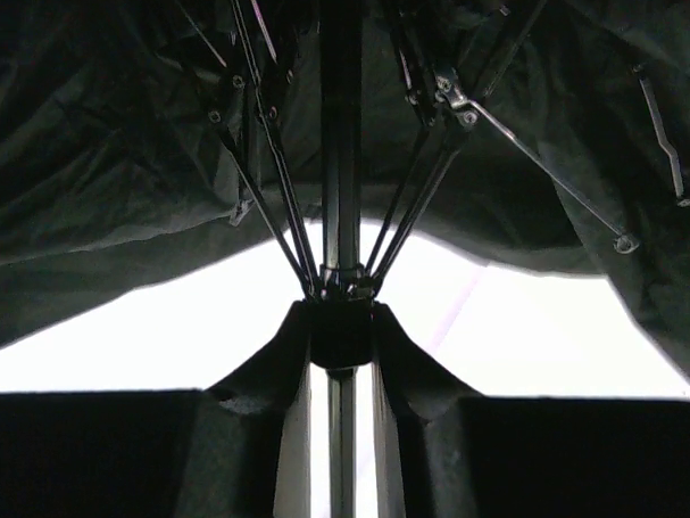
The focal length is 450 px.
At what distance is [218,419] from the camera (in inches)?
1.60

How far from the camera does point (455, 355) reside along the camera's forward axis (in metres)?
0.752

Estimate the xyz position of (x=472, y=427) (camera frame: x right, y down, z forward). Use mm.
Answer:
(10, 13, 35)

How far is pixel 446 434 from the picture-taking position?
0.136 ft

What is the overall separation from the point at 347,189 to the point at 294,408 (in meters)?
0.065

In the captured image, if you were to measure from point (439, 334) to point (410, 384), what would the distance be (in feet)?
2.530

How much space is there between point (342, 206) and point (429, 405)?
67 millimetres

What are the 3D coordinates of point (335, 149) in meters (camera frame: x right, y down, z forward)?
(-0.003, -0.030, 0.120)

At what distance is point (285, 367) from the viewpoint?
0.090m

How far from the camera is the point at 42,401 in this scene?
0.112 ft

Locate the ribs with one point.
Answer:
[279,179]

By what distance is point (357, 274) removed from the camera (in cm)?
12.7

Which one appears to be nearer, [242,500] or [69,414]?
[69,414]

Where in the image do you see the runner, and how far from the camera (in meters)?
[342,340], 0.126 meters

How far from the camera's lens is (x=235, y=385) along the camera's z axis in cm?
8.1

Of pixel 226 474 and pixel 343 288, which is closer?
pixel 226 474

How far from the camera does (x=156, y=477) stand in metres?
0.033

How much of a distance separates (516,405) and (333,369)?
0.098 metres
